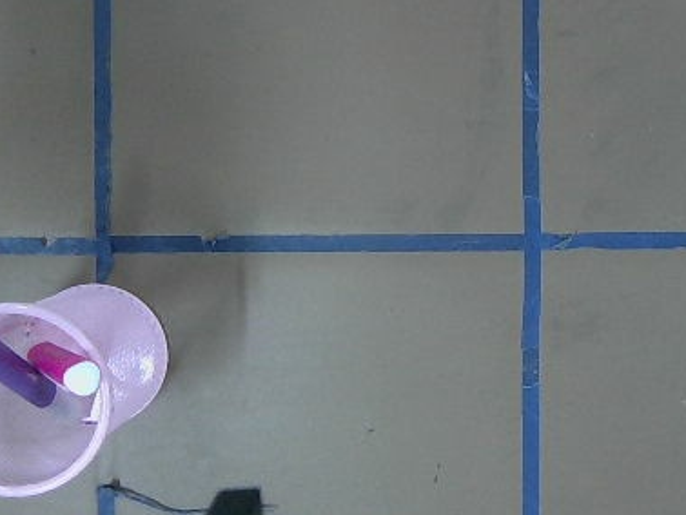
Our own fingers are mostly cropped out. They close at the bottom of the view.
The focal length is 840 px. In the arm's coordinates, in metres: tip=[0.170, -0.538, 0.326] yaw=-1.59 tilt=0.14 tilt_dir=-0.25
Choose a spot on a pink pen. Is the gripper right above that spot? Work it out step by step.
Pink pen: at (71, 370)
Where the gripper would land: (458, 313)
Error right in the picture: about -0.180 m
Error up in the picture: about -0.010 m
Picture right, in the arm's axes = (cos(yaw), sin(yaw)) = (cos(-1.59), sin(-1.59)) = (-0.019, -1.000)
Picture up, in the arm's axes = (-sin(yaw), cos(yaw)) = (1.000, -0.019)
Move = error right * picture right + error up * picture up = -0.180 * (-0.019, -1.000) + (-0.010) * (1.000, -0.019) = (-0.007, 0.180) m
Target = tip + move = (0.170, -0.538) + (-0.007, 0.180) = (0.163, -0.358) m
Length of the move = sqrt((-0.007)^2 + 0.180^2) = 0.180 m
Lined up (within 0.02 m)? 0.180 >= 0.02, so no
